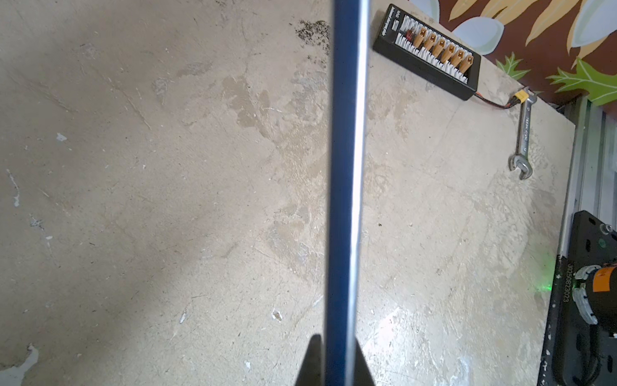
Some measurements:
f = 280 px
Q1. I want to know how far the wrench seen at x=524, y=136 is from the camera.
A1. Approximately 357 millimetres

Q2. Can you estimate how far the blue pencil seen at x=345, y=162 is from the black connector block seen at x=428, y=53?
A2. Approximately 367 millimetres

Q3. Tell me the distance from the viewpoint to the black connector block seen at x=428, y=53.
A3. Approximately 349 millimetres

Q4. Estimate the real-world distance between the wrench seen at x=524, y=136 and the surface at x=313, y=319.
A4. Approximately 354 millimetres

